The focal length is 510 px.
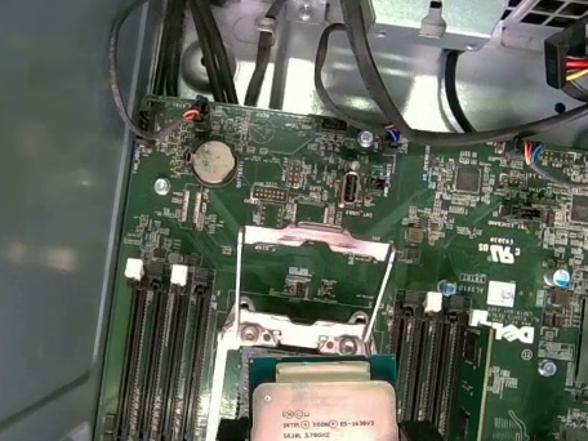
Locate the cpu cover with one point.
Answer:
(315, 239)

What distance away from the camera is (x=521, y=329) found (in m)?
0.243

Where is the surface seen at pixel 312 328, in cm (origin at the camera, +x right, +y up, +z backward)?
(0.9, -5.0, -23.5)

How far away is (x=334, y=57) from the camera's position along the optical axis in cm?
26.7

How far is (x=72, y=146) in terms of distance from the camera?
0.617 feet

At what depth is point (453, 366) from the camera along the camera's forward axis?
23.7 cm

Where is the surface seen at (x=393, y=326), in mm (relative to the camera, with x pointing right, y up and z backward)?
(47, -50, -240)

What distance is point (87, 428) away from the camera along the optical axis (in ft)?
0.767

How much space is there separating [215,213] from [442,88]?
0.435 ft

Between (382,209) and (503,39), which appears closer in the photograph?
(382,209)

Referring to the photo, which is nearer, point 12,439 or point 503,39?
point 12,439

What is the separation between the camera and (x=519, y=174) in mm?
249

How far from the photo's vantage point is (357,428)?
0.147 m

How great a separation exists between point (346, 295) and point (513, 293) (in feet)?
0.267

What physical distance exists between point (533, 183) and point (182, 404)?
0.654 feet

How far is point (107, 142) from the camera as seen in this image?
0.221m

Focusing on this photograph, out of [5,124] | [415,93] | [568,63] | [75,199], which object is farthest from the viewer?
[415,93]

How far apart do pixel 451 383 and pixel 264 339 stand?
9.0 cm
